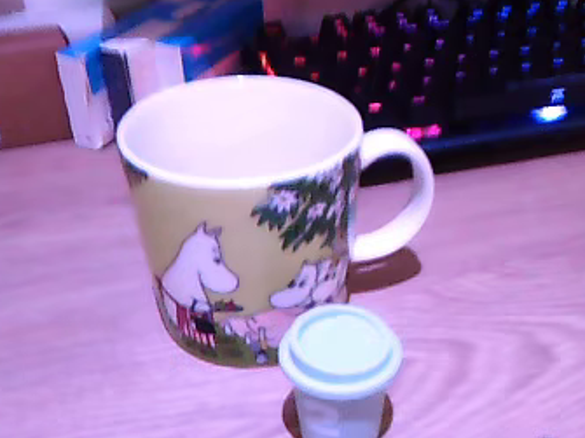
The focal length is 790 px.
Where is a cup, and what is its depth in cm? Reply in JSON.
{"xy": [241, 210], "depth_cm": 23.8}
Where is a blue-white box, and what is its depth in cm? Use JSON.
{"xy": [154, 44], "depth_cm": 40.8}
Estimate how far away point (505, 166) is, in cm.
41.0
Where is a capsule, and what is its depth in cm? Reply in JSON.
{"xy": [337, 383], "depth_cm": 22.4}
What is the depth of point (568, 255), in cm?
34.4
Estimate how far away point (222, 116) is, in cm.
29.8
